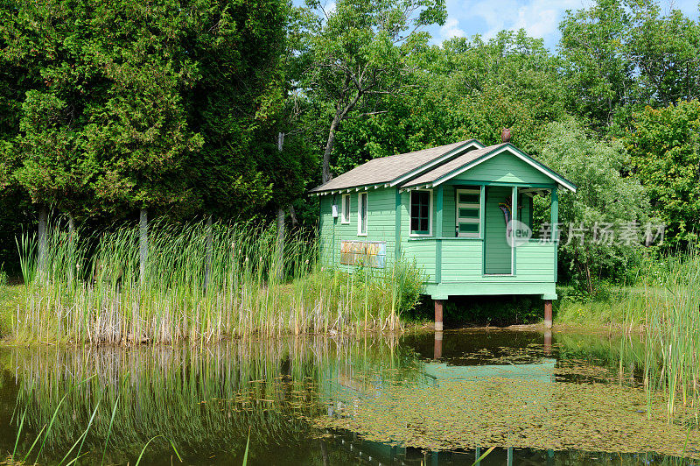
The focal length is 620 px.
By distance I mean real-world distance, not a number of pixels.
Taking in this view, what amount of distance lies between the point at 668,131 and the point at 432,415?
17943mm

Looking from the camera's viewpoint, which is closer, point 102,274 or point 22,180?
point 102,274

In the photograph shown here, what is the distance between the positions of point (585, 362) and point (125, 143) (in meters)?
11.8

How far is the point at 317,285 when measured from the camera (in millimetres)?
13672

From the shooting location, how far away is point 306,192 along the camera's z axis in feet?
74.9

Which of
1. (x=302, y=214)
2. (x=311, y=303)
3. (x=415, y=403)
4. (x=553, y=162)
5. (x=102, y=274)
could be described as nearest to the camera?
(x=415, y=403)

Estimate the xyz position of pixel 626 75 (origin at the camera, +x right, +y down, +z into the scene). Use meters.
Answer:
(13.18, -7.48, 29.56)

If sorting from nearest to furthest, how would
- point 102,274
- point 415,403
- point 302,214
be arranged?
point 415,403 → point 102,274 → point 302,214

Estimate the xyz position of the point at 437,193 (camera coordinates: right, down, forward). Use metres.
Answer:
(2.12, -0.96, 14.96)

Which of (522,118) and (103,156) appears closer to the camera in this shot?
(103,156)

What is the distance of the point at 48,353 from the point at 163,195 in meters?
6.23

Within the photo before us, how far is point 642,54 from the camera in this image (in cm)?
2873

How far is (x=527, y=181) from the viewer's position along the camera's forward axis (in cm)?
1553

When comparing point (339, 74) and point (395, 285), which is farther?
point (339, 74)

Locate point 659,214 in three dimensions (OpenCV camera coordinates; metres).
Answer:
(10.41, -0.63, 20.89)

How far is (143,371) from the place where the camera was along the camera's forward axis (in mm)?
9812

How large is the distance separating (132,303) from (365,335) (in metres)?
4.91

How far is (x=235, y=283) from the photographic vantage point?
40.9ft

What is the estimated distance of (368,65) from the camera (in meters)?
23.5

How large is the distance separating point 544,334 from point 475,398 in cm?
696

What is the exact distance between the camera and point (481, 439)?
6.73 meters

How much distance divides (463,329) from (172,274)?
23.7 ft

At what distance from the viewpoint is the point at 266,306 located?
504 inches
